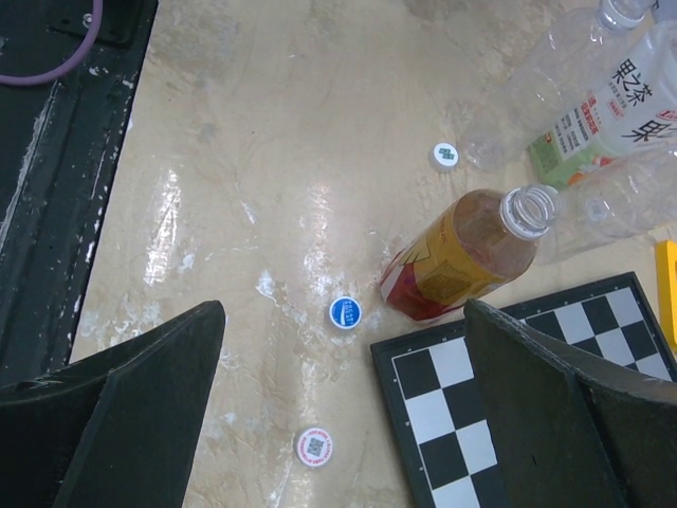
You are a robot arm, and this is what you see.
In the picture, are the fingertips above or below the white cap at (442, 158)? In the picture, the fingertips are below the white cap at (442, 158).
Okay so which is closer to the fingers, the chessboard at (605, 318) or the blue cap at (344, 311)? The blue cap — that one's closer.
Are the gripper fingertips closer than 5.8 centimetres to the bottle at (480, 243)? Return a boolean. False
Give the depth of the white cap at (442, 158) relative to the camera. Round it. Looks like 44 centimetres.
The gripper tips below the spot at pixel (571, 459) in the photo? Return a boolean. False.
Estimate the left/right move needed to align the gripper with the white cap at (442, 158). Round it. It's 10 centimetres right.
